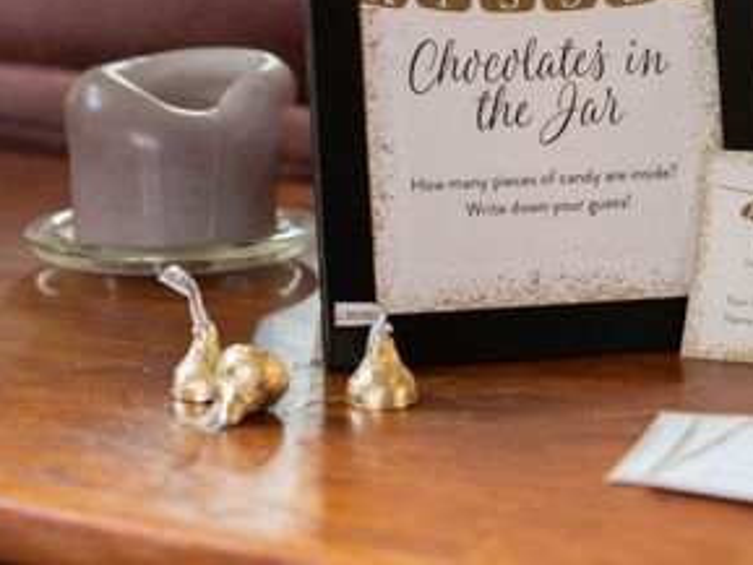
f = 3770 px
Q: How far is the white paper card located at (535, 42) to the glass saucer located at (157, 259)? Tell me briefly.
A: Best guess: 0.19 m.
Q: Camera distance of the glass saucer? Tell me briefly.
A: 1.42 m.
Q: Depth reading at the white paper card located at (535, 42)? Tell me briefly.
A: Estimated at 1.33 m.
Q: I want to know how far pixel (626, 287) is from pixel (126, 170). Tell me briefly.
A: Around 0.23 m.
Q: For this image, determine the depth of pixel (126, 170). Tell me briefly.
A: Estimated at 1.43 m.
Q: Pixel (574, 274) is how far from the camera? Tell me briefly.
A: Roughly 1.31 m from the viewpoint.
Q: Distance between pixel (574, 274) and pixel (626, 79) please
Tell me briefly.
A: Best guess: 0.07 m.
